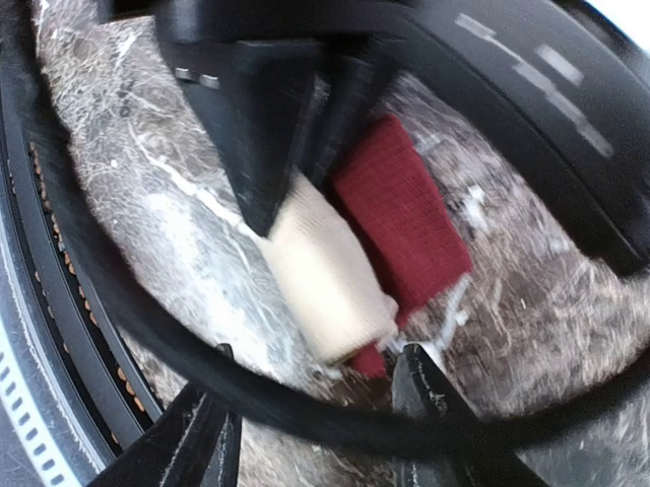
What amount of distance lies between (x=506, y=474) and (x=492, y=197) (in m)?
0.13

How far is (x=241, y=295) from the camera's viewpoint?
0.15m

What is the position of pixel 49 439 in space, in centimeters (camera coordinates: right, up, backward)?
(-15.8, -11.7, -14.3)

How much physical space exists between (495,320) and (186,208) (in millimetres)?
148

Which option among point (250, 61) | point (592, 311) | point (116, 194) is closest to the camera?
point (250, 61)

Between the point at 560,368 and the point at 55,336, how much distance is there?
0.26m

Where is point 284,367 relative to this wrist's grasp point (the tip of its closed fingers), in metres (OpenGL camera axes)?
(-0.014, -0.022, -0.060)

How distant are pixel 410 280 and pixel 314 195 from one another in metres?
0.05

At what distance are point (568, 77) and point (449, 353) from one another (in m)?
0.13

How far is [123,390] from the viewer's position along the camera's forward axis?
0.15 m

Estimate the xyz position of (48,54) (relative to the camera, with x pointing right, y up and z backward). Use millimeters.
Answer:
(-219, 157, -198)

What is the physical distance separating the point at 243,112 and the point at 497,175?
0.12 meters

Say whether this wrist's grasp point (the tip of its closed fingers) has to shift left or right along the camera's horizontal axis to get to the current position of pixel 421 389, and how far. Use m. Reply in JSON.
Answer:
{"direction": "right", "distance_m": 0.021}

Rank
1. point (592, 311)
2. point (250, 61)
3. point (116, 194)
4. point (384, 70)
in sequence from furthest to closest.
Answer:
point (116, 194) > point (592, 311) > point (384, 70) > point (250, 61)

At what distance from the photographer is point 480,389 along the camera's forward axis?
0.422 feet

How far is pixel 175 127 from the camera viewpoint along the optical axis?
0.544 ft

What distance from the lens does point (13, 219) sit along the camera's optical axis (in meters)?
0.17

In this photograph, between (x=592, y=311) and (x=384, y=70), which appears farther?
(x=592, y=311)

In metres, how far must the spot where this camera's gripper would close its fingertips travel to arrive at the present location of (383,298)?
0.05

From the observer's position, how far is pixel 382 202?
125 mm

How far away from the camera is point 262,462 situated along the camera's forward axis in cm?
13.4

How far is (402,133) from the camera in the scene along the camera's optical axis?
0.389ft

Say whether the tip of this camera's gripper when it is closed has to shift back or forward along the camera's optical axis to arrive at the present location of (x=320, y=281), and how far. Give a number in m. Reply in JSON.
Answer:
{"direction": "forward", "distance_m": 0.028}

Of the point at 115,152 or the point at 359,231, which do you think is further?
the point at 115,152

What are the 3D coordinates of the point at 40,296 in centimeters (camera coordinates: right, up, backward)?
(-16.5, -3.1, -16.2)

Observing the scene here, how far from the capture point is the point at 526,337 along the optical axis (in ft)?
0.42
